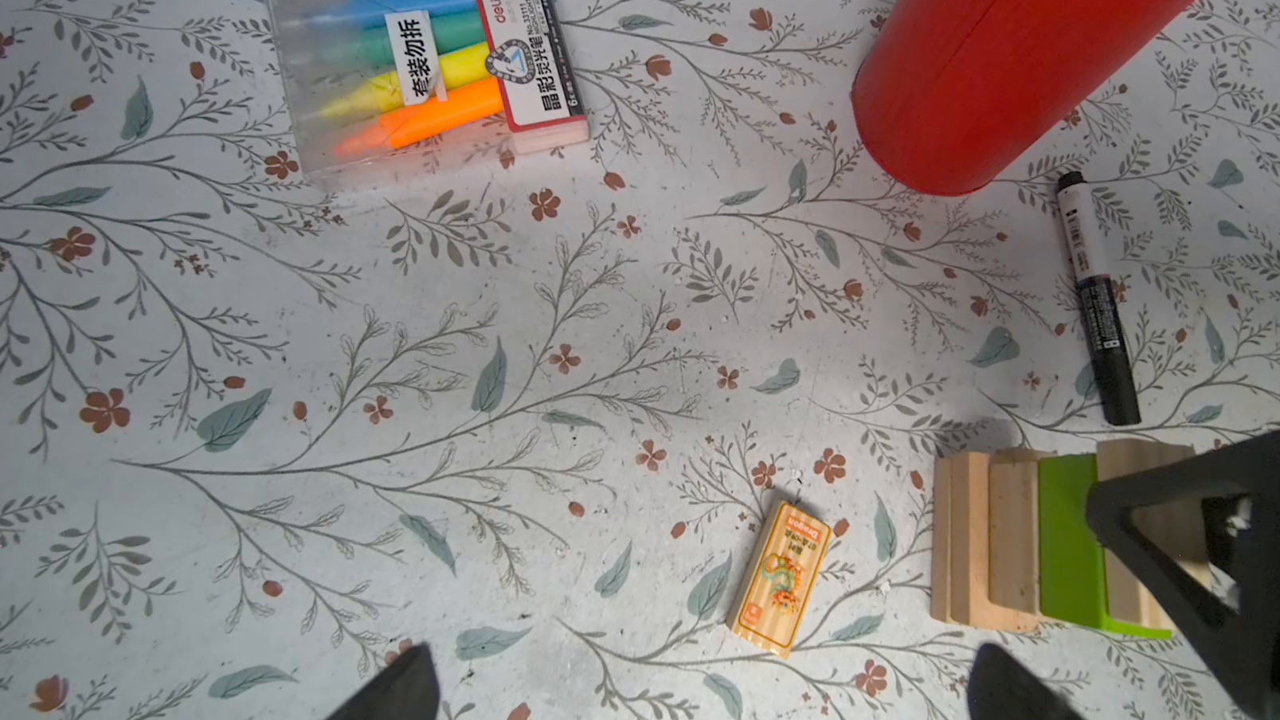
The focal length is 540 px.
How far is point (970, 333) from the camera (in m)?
0.310
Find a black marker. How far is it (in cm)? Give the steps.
Location: (1086, 242)
Opposite edges: (1068, 172), (1124, 425)
Size in pixels = √((1124 − 1068)² + (425 − 172)²) = 259 px
Physical size ≈ 14.5 cm
Depth = focal length × physical size / size in pixels = 540 × 14.5 / 259 = 30.2 cm
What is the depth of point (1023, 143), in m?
0.289
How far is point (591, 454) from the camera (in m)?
0.262
